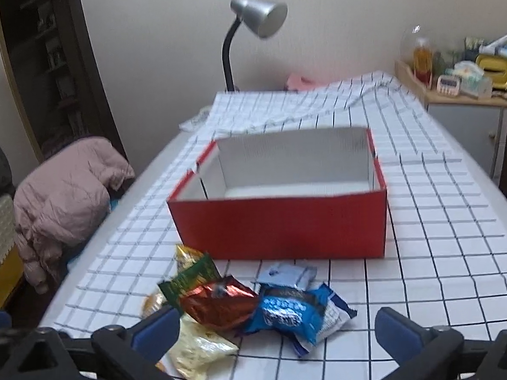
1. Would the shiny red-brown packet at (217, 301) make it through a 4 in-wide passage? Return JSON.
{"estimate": true}
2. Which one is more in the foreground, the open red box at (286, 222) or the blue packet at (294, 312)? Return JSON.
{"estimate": "blue packet"}
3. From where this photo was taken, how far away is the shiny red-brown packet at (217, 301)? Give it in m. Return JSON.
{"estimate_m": 0.309}
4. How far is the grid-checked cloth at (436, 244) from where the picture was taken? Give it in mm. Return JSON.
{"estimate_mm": 415}
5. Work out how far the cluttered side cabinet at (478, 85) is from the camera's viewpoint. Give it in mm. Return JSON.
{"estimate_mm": 812}
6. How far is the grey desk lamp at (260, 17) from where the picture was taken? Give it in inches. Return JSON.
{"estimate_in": 30.5}
